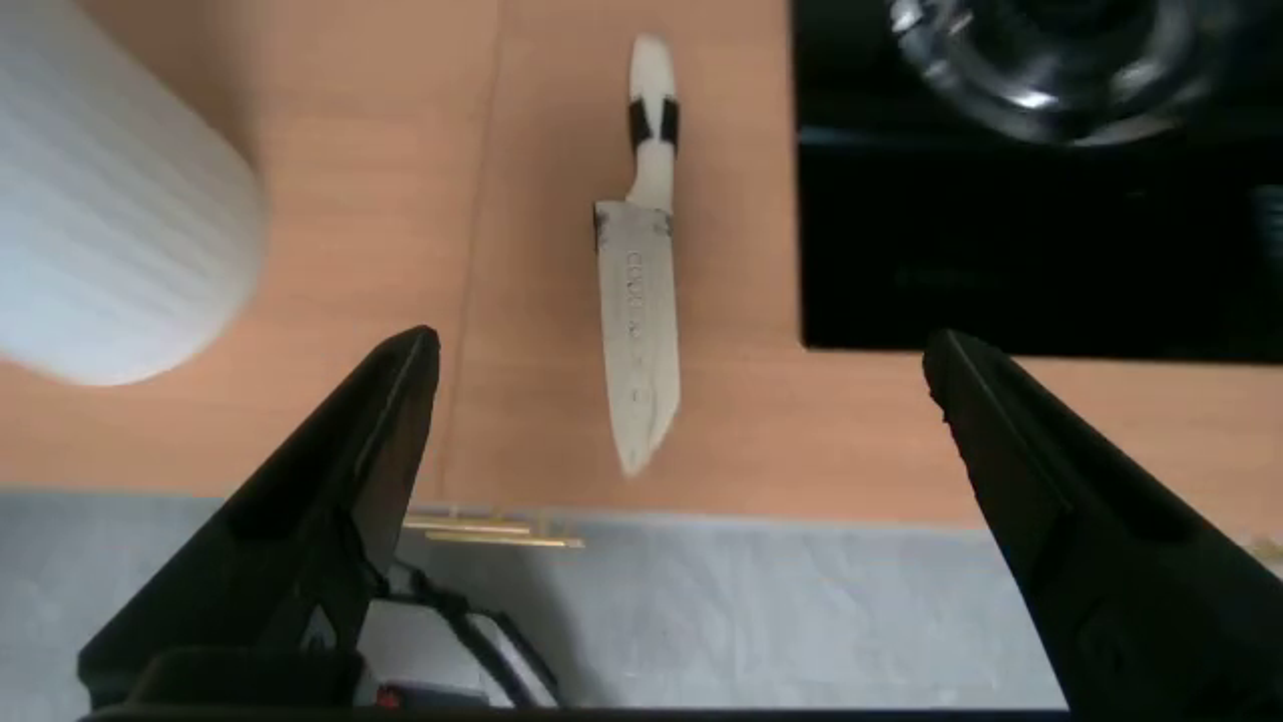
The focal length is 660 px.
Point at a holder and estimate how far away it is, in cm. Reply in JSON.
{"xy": [101, 201], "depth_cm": 27.3}
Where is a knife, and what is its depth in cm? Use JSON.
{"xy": [642, 301], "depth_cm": 37.3}
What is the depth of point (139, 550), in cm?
112.0
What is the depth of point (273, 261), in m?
0.393
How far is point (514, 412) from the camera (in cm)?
36.7
